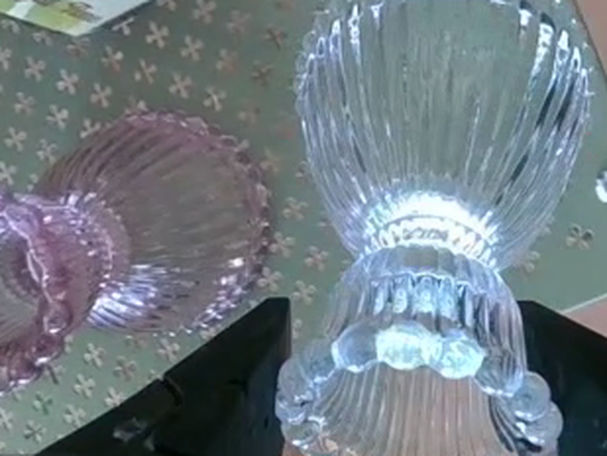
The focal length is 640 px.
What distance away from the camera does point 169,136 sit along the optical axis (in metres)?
0.20

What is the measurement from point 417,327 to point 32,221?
71 mm

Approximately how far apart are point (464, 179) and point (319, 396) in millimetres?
47

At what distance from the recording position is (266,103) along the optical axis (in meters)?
0.19

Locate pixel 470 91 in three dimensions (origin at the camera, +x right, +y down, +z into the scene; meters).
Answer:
(0.031, -0.025, 0.116)

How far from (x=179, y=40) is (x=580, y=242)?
0.13 meters

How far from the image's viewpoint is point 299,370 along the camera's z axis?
8.4 cm

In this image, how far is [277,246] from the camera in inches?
7.70

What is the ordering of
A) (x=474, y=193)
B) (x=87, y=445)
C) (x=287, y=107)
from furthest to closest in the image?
1. (x=287, y=107)
2. (x=474, y=193)
3. (x=87, y=445)

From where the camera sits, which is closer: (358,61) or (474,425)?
(474,425)

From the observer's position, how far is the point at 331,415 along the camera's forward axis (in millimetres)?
86

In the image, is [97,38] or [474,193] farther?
[97,38]

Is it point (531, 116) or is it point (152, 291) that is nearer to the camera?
point (531, 116)

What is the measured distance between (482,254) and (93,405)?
163mm

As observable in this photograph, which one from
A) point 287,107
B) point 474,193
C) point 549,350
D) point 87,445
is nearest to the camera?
point 87,445

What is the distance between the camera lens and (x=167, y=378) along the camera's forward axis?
78mm

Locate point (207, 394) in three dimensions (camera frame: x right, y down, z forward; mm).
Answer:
(-11, 19, 73)

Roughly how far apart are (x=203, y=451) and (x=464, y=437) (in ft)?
0.12

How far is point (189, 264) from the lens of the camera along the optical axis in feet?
0.65

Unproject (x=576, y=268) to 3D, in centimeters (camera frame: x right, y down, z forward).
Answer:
(7.9, 1.2, 17.9)

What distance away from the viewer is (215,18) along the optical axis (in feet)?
0.62

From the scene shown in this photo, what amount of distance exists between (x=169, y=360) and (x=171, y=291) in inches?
1.02

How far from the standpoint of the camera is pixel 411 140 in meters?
0.11
